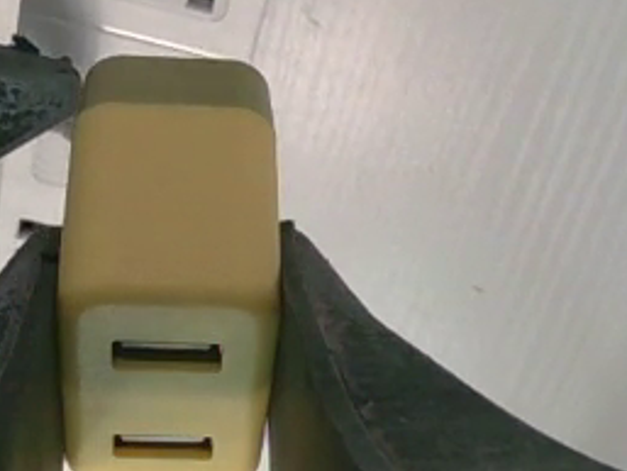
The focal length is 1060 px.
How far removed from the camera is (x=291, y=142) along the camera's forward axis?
0.260 m

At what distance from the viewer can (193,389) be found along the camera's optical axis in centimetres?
12.6

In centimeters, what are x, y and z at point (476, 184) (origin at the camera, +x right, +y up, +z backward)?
(3.9, 1.3, -26.6)

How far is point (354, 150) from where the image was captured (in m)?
0.261

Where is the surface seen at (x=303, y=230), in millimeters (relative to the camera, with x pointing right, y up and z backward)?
(-3, 2, -276)

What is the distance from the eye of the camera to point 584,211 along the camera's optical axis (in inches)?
10.60

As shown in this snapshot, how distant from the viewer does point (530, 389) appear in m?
0.308

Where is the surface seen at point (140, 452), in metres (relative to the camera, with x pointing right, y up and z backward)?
(-0.022, -0.027, -0.134)

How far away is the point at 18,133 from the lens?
20.0 centimetres

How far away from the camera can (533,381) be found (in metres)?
0.306

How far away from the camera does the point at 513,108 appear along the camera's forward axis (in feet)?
0.827

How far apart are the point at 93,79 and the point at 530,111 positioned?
0.452 feet

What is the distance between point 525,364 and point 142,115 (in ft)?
0.629

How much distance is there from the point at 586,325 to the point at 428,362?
0.202 meters

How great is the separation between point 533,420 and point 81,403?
0.210 m

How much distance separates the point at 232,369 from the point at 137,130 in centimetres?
3.2

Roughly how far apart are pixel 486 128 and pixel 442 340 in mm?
69

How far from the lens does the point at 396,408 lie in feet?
0.290
